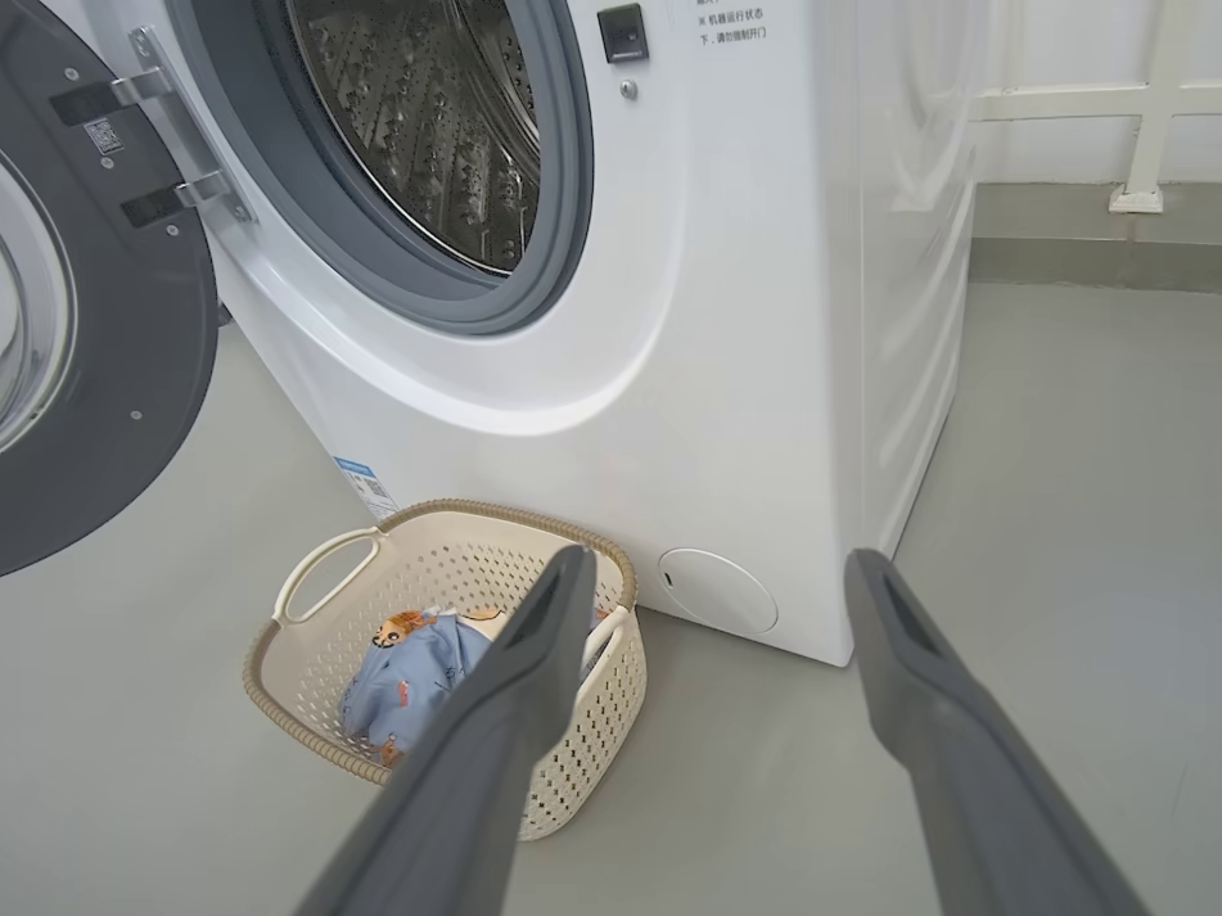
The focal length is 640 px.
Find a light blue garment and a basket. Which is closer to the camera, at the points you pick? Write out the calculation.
Light blue garment: at (418, 669), depth ≈ 47.4 cm
Basket: at (458, 556), depth ≈ 60.7 cm
Comparison: 47.4 < 60.7
Closer: light blue garment
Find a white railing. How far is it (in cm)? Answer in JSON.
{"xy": [1166, 98], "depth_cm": 84.3}
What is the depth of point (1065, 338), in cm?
84.6
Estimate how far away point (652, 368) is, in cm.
38.4
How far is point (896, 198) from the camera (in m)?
0.37
